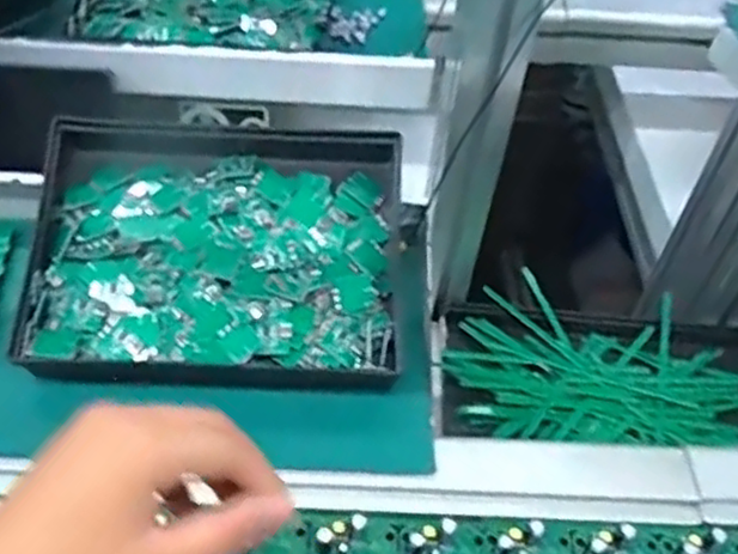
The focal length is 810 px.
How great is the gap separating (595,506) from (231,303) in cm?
23.9

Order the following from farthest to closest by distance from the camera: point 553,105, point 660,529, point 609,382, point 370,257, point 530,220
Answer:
point 530,220
point 553,105
point 609,382
point 370,257
point 660,529

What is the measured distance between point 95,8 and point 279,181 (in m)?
0.30

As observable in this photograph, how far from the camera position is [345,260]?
50.9 centimetres

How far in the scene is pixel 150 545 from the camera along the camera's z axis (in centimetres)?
26.9

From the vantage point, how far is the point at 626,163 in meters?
0.91

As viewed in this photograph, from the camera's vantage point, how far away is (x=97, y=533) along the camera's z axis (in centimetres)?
26.9

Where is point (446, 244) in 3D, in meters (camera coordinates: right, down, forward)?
(0.057, -0.024, 0.598)

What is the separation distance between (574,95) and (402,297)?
2.785ft

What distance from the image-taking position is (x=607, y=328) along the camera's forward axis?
2.207 feet

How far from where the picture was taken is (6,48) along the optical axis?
62.7 centimetres

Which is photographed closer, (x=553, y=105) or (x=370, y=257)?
(x=370, y=257)

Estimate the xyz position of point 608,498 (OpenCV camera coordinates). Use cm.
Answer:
(13.5, 12.5, 46.4)

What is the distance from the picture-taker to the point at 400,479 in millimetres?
455

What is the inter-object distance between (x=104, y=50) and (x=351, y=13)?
244 mm

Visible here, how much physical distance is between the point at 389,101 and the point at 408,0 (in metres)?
0.17

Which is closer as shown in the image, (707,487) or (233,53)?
(707,487)

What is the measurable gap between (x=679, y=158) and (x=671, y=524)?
533mm

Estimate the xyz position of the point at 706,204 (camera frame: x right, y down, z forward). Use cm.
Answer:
(29.4, -6.4, 71.9)

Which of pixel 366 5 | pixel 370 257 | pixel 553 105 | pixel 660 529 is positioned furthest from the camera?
pixel 553 105

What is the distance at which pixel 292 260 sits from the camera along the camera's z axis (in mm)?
496

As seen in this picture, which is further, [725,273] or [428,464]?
[725,273]

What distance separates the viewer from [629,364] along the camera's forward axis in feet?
2.11
